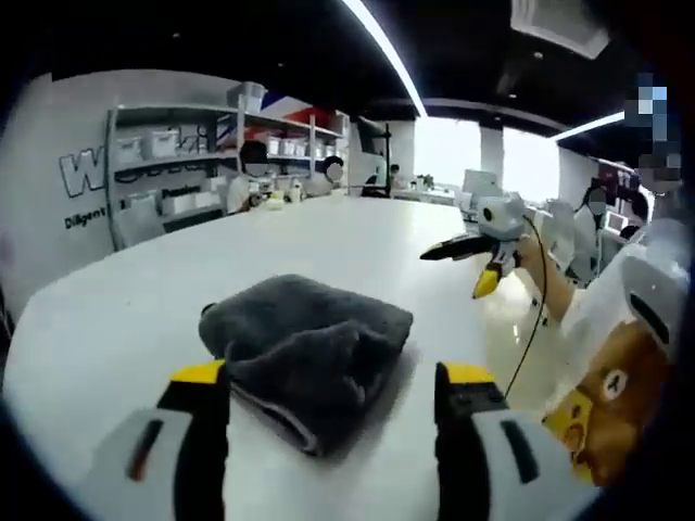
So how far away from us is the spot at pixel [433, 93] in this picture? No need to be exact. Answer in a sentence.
The picture puts the spot at pixel [433, 93] at a depth of 354 cm.
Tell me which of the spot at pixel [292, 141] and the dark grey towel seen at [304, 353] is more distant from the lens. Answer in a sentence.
Checking the spot at pixel [292, 141] against the dark grey towel seen at [304, 353], the farther from the camera turns out to be the spot at pixel [292, 141].
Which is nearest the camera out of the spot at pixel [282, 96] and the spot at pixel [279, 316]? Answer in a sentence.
Of the spot at pixel [282, 96] and the spot at pixel [279, 316], the one in front from the camera's view is the spot at pixel [279, 316].
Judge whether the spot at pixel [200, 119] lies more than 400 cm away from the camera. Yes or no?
no
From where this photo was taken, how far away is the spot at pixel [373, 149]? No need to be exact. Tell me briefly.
The spot at pixel [373, 149] sits 197 cm from the camera.
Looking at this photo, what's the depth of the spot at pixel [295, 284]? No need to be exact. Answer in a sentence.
The distance between the lens and the spot at pixel [295, 284] is 26 cm.
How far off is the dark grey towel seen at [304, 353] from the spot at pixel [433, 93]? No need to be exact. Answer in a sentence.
The segment joining the spot at pixel [433, 93] and the dark grey towel seen at [304, 353] has a length of 527 cm.
